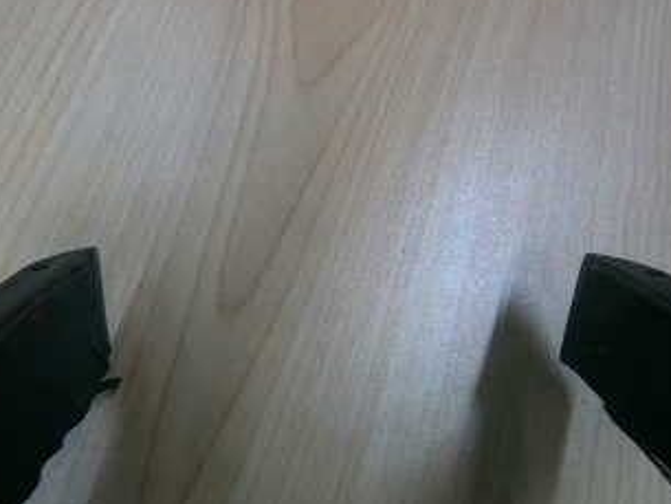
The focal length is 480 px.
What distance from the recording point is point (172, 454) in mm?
91

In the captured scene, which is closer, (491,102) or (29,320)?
(29,320)

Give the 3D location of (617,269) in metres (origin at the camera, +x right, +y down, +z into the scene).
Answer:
(0.045, 0.003, 0.081)

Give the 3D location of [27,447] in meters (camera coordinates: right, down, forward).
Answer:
(-0.041, 0.026, 0.059)

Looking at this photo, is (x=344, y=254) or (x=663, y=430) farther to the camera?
(x=344, y=254)

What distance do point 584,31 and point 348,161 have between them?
2.95 inches

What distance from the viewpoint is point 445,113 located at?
0.395 ft

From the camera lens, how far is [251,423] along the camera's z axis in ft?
0.31

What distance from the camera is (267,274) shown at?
4.07 inches

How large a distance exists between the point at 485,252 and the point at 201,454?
0.243ft

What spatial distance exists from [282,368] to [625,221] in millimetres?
86

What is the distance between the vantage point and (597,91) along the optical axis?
0.417ft

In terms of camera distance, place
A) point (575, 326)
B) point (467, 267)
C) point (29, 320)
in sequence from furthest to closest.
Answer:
1. point (467, 267)
2. point (575, 326)
3. point (29, 320)

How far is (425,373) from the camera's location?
0.10m

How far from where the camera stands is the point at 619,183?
0.12m

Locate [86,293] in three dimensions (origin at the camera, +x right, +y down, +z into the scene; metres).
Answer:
(-0.040, 0.007, 0.073)

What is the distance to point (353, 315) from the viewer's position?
103 millimetres

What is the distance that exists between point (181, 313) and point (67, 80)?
0.219 ft

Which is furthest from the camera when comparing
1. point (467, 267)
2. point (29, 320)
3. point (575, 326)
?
point (467, 267)

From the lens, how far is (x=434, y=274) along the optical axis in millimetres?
108

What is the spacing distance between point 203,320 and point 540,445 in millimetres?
73

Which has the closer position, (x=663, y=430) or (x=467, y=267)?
(x=663, y=430)
